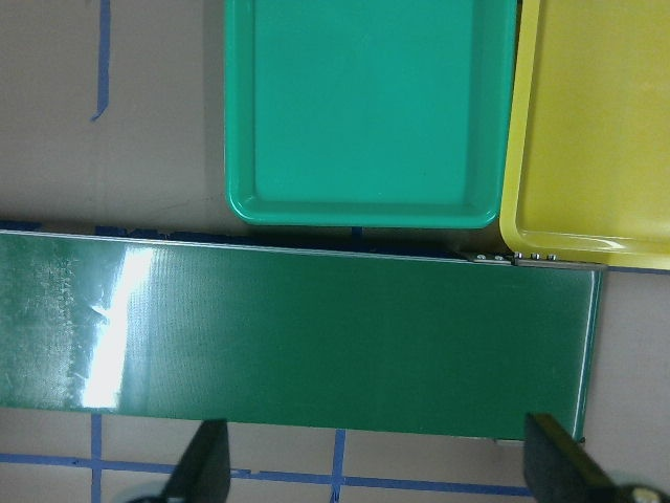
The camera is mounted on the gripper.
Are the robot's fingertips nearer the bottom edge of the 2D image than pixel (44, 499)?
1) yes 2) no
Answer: 2
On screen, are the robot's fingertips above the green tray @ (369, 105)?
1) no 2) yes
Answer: 1
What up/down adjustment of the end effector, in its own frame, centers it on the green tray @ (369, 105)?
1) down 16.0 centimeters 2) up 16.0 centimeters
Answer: 2
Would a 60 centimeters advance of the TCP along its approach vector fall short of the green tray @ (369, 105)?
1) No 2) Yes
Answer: 1
